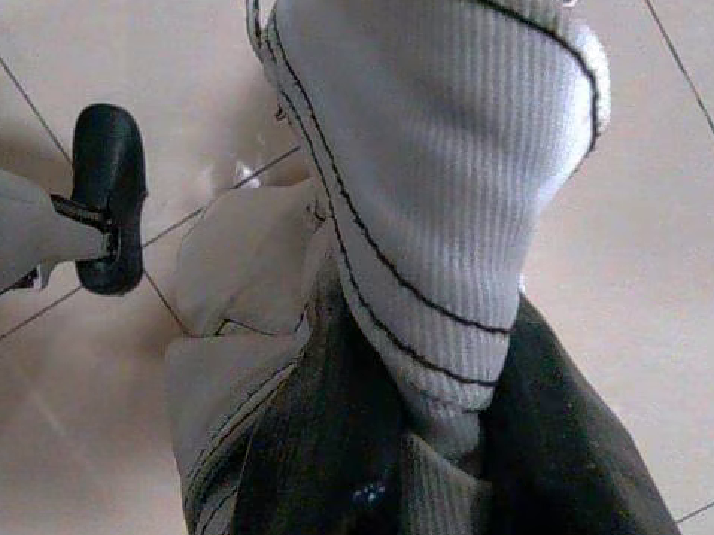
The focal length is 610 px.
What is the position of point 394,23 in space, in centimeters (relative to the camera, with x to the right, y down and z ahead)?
(0.4, -2.5, 5.9)

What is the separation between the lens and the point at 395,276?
0.201 ft

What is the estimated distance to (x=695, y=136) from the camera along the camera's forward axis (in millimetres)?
607

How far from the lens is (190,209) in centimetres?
64.3

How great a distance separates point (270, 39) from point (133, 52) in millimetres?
579

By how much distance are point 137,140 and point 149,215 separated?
0.08 meters

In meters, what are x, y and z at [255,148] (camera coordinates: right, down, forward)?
(-0.104, -0.123, 0.616)

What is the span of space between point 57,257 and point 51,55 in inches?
9.14

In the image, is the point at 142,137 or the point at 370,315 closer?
the point at 370,315

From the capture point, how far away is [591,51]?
5.3 cm

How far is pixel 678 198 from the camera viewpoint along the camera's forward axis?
2.053ft

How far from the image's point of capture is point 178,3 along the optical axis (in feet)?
1.91

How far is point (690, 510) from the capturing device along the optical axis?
724 millimetres

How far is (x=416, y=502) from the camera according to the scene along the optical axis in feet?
0.20

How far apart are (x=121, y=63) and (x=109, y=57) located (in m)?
0.01

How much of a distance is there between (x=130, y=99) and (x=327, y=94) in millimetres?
601

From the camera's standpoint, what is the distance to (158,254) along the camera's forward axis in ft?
2.16

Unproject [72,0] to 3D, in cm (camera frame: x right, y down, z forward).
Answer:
(-28.1, -26.3, 58.4)

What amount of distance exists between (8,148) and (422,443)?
69.9 cm

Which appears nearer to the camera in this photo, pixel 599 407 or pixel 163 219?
pixel 599 407

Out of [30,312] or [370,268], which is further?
[30,312]
